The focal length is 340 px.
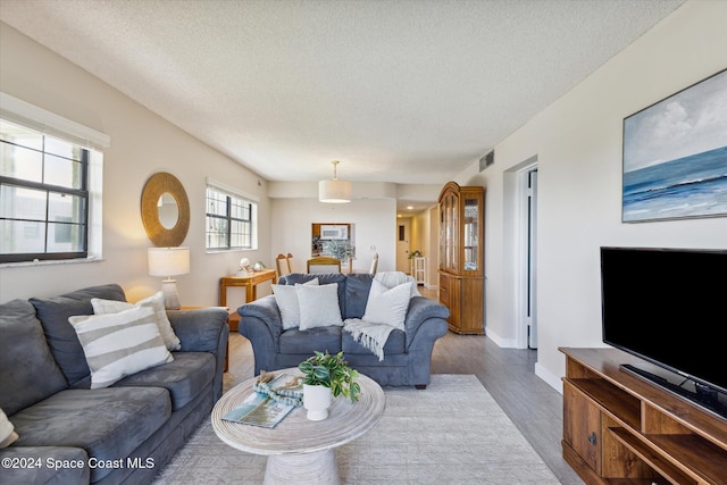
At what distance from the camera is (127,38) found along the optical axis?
7.00ft

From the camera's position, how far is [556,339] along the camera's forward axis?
3.02 meters

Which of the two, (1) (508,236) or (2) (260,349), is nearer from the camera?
(2) (260,349)

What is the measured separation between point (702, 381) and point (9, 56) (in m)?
4.00

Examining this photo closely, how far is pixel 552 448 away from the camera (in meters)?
2.15

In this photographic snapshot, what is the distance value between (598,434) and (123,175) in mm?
3917

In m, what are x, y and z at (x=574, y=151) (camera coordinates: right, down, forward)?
(1.73, -0.75, 2.76)

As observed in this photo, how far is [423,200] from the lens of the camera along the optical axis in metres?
7.64

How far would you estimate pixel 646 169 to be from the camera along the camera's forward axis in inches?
78.5

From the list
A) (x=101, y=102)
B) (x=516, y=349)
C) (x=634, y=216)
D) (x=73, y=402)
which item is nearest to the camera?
(x=73, y=402)

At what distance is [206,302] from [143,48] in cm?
316

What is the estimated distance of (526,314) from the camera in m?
4.24

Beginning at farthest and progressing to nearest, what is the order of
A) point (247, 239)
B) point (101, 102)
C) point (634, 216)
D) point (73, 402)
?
point (247, 239), point (101, 102), point (634, 216), point (73, 402)

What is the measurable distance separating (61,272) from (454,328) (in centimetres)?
450

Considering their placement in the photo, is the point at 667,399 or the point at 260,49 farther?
the point at 260,49

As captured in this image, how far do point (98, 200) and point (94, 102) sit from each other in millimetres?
776

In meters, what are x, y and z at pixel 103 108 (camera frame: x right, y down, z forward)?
(-2.15, -1.11, 2.78)

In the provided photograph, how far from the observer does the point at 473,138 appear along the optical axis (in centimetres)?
412

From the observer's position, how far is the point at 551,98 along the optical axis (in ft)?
9.69

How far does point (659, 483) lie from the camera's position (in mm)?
1631

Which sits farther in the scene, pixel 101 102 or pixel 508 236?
pixel 508 236

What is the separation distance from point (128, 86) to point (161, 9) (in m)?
1.30

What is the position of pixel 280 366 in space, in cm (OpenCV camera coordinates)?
(-75, 111, 301)
